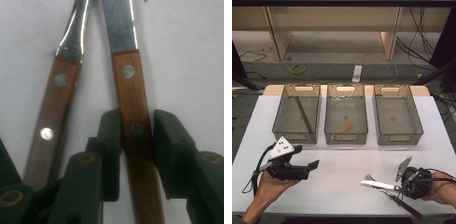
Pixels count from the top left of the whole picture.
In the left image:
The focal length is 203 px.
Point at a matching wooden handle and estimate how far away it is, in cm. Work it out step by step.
Position in the image: (51, 121)
Opposite edges: (37, 121), (62, 126)
Apparent size = sqrt((62 - 37)^2 + (126 - 121)^2) = 25 px
Physical size: about 1.3 cm
Distance from the camera = focal length * physical size / apparent size = 203 * 1.3 / 25 = 10.6 cm
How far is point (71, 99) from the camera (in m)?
0.106
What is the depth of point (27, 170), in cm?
9.3
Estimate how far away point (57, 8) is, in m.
0.100
